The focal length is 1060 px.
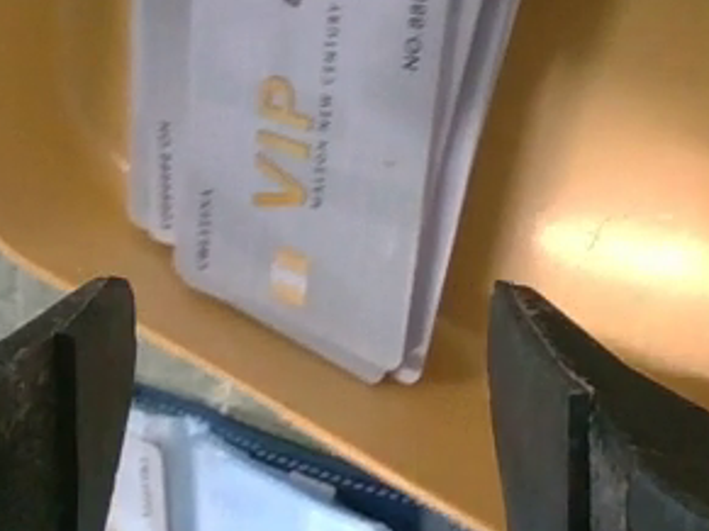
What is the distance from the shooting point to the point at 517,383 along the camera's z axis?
12.2 cm

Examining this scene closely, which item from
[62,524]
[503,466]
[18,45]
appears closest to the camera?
[62,524]

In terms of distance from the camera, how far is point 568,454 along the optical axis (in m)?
0.096

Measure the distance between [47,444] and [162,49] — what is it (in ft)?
0.385

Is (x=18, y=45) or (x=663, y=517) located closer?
(x=663, y=517)

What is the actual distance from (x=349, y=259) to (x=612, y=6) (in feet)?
0.213

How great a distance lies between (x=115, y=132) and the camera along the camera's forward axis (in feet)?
0.820

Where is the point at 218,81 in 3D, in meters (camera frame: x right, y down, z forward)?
(-0.026, -0.035, 0.199)

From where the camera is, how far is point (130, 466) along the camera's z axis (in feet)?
0.932

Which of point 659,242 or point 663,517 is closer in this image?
point 663,517

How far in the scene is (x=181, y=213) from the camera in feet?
0.713

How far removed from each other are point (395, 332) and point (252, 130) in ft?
0.152

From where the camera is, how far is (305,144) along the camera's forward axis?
0.192 m

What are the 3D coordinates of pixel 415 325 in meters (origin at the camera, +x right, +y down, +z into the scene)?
(0.011, 0.011, 0.197)

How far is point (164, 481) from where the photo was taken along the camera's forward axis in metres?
0.279

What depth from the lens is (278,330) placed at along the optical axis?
0.212 meters

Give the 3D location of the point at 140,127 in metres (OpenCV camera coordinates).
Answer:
(-0.046, -0.029, 0.223)

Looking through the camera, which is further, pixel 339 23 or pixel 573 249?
pixel 573 249

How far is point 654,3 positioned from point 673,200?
35 mm

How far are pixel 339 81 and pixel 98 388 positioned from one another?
76mm

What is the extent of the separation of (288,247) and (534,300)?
7.8cm

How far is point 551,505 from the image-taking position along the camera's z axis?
0.104 m

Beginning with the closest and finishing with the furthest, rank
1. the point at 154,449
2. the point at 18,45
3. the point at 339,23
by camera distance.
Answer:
1. the point at 339,23
2. the point at 18,45
3. the point at 154,449
